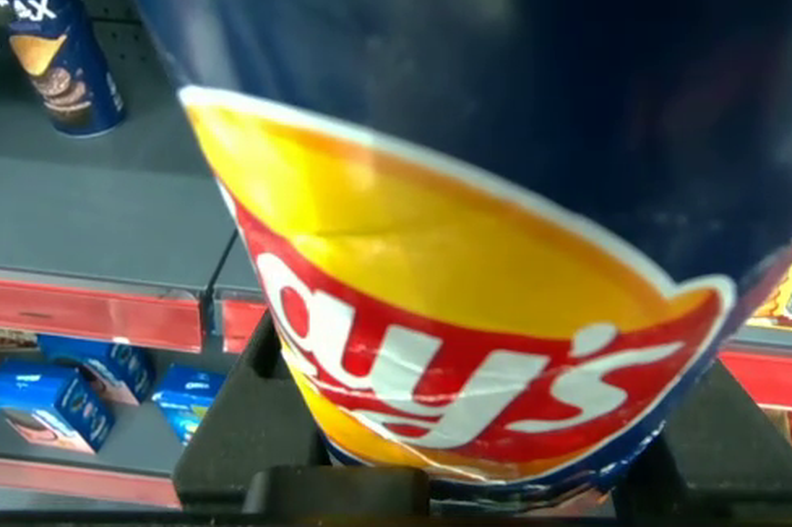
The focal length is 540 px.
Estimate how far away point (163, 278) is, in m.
0.380
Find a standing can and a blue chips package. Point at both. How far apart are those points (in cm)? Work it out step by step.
Standing can: pixel (46, 25), depth ≈ 45.3 cm
Blue chips package: pixel (476, 268), depth ≈ 4.7 cm
Offset across the image ≈ 37.7 cm
Depth offset = 45.3 - 4.7 = 40.6 cm
Total distance = √(offset across the image² + depth offset²) = √(37.7² + 40.6²) = 55.4 cm
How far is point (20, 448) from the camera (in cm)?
66.3
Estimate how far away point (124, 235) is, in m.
0.406
